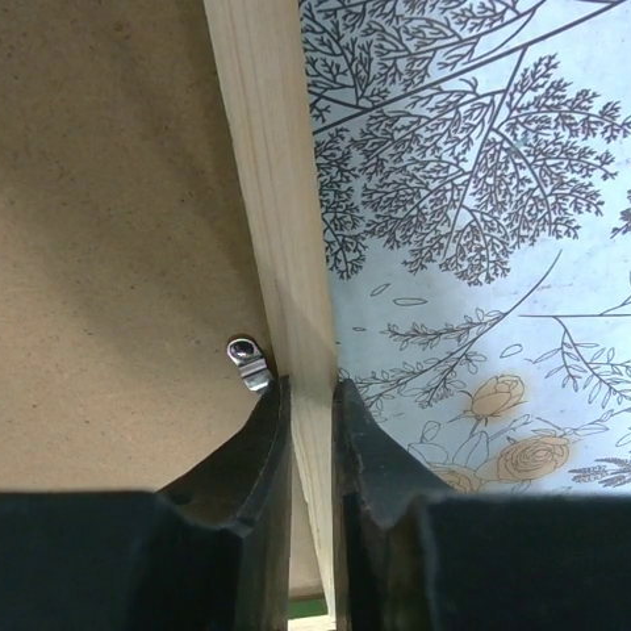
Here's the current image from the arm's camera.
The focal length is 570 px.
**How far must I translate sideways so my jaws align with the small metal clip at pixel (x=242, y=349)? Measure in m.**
About 0.019 metres left.

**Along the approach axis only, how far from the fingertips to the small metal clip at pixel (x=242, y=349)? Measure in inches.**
The small metal clip at pixel (x=242, y=349) is 0.4 inches ahead.

